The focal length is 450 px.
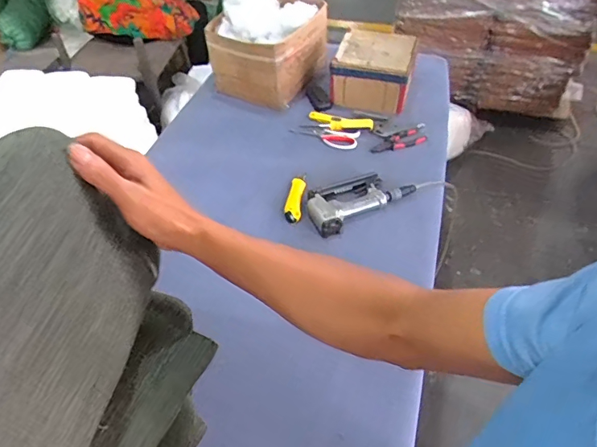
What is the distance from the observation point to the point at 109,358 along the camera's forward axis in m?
0.375

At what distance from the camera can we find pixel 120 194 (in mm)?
379

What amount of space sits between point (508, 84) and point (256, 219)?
5.146 ft

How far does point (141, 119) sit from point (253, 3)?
98.5 centimetres

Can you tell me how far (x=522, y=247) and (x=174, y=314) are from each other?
5.862 feet

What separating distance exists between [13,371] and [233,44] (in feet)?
3.644

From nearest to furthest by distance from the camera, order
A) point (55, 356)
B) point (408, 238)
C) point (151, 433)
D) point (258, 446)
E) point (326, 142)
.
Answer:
1. point (55, 356)
2. point (151, 433)
3. point (258, 446)
4. point (408, 238)
5. point (326, 142)

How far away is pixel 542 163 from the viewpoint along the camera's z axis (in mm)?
2230

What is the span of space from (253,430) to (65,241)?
1.456 feet

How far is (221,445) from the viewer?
25.47 inches

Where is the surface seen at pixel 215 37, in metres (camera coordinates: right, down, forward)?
(-0.234, -0.524, 1.272)

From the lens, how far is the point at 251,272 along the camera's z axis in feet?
1.408

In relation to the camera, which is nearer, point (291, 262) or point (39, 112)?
point (291, 262)

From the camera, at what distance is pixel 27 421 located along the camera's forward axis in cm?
29.7

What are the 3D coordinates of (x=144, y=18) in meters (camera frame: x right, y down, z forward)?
(-0.746, -0.991, 2.190)

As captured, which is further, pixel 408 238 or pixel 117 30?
pixel 117 30

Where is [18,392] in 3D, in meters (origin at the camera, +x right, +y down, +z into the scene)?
(-0.180, 0.109, 0.292)

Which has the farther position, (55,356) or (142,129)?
(142,129)

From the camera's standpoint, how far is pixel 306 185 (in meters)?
1.067

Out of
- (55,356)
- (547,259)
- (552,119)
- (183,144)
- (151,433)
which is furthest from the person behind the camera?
(552,119)

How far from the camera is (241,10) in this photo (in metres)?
1.292

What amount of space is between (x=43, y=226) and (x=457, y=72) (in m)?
2.157

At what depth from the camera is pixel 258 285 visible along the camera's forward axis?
0.433 metres
